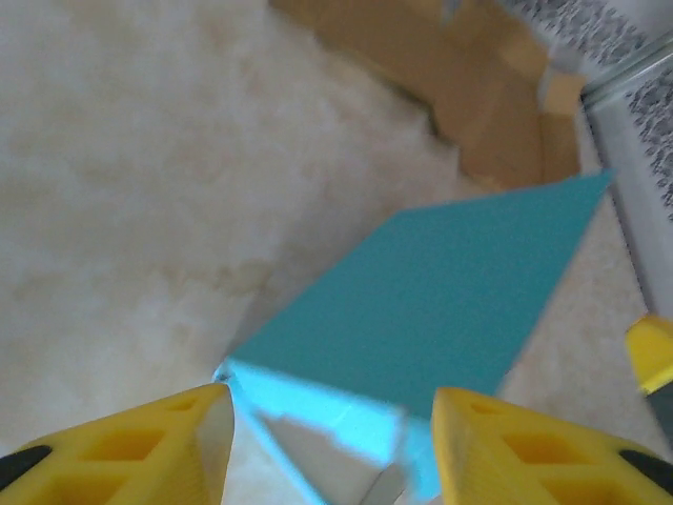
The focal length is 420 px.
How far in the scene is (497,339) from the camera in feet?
0.516

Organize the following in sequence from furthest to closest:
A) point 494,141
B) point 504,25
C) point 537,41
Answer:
point 537,41 → point 504,25 → point 494,141

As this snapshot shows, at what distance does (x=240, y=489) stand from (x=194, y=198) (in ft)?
0.612

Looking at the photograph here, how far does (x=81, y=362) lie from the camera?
0.221 metres

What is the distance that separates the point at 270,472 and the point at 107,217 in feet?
0.609

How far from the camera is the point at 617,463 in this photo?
2.36 inches

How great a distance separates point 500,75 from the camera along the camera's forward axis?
57.4 centimetres

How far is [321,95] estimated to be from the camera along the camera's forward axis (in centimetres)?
38.2

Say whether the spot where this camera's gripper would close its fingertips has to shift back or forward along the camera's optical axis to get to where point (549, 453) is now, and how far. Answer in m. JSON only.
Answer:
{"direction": "back", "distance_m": 0.023}

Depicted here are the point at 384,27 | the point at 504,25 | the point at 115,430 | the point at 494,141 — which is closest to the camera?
the point at 115,430

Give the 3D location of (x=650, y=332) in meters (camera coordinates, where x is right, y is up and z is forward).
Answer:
(0.174, -0.042, 0.221)

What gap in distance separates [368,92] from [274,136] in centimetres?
13.5

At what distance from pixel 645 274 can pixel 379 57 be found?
0.548 metres

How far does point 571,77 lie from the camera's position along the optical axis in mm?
569

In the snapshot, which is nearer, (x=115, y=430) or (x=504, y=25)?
(x=115, y=430)

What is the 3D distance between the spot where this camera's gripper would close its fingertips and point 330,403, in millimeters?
80

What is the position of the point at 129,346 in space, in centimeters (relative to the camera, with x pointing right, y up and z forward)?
(-11.4, -5.2, 23.5)

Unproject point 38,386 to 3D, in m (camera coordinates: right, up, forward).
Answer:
(-0.148, -0.066, 0.208)

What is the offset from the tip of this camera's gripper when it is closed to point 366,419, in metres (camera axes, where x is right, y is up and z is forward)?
(0.013, -0.027, 0.061)

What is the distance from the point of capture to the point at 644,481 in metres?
0.056

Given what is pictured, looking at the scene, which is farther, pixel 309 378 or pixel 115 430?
pixel 309 378

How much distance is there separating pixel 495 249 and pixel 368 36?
0.326m

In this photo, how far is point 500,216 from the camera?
0.825 ft

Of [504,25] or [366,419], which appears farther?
[504,25]

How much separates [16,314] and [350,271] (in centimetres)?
18.8

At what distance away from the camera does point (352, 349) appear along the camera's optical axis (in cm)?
18.9

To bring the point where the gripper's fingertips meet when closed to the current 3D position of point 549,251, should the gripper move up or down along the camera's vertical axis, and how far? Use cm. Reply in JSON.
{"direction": "up", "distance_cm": 3.6}
